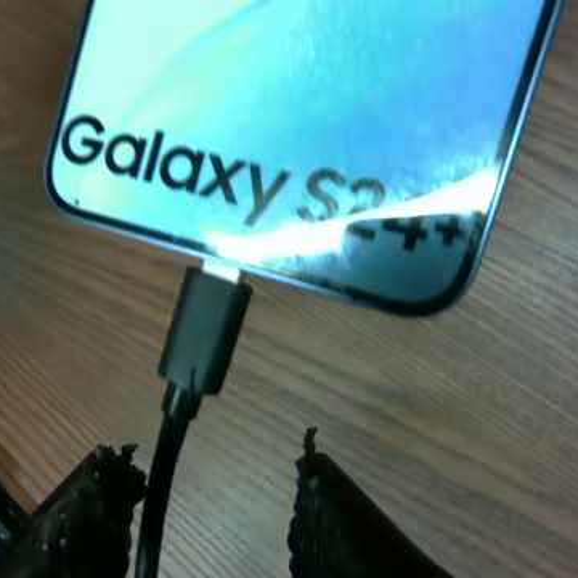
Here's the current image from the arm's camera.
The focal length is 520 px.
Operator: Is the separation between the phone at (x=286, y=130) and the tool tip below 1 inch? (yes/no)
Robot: no
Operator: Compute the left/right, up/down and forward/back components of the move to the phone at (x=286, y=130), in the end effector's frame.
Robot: right: 1.1 cm, then up: 5.9 cm, then forward: 1.3 cm
